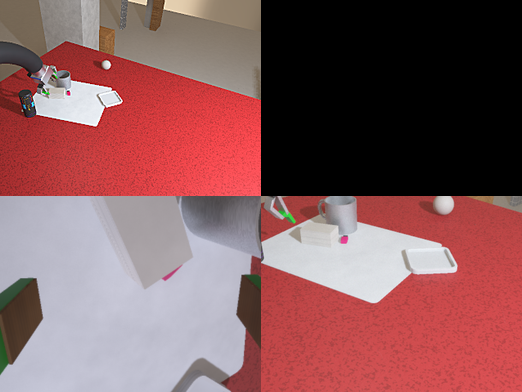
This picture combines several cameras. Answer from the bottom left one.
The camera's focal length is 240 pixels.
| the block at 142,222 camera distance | 15 cm |
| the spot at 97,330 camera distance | 22 cm |
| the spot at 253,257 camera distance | 28 cm |
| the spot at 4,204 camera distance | 15 cm |
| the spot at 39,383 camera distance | 22 cm |
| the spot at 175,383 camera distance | 31 cm |
